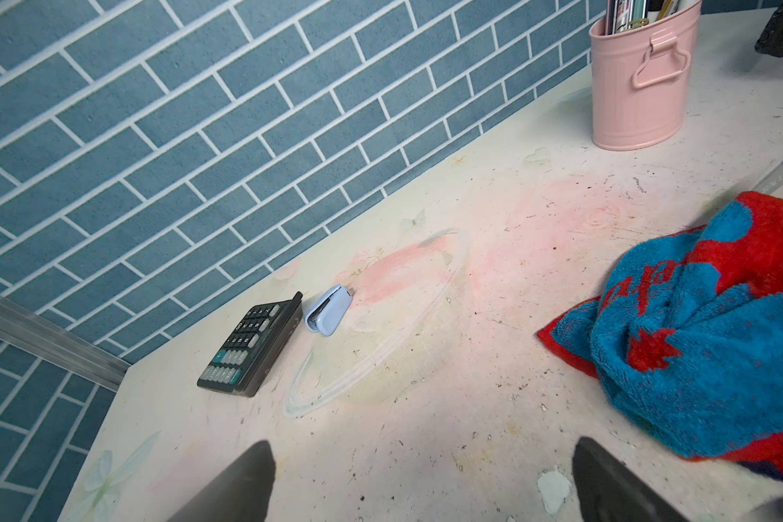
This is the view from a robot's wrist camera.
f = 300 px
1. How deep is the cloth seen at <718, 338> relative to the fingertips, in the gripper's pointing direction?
Approximately 2.3 in
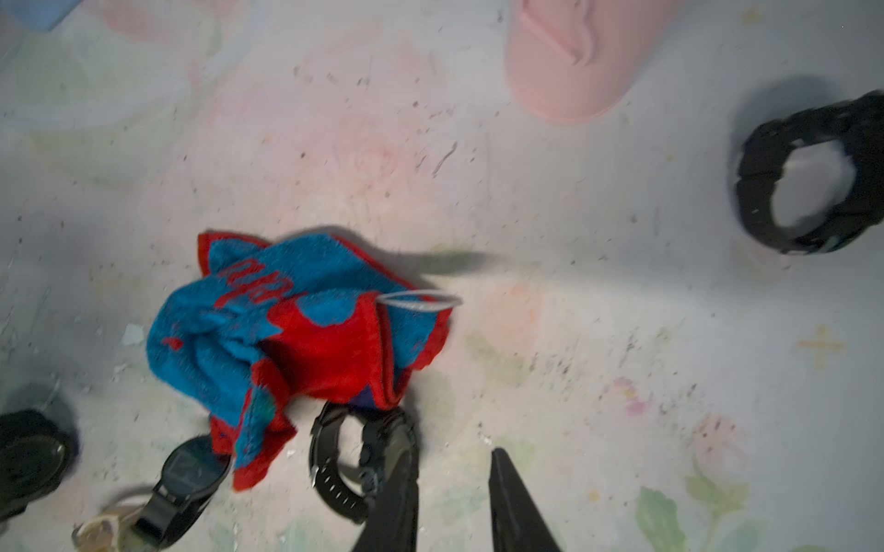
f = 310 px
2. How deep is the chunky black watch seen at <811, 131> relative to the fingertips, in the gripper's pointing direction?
Approximately 5.4 in
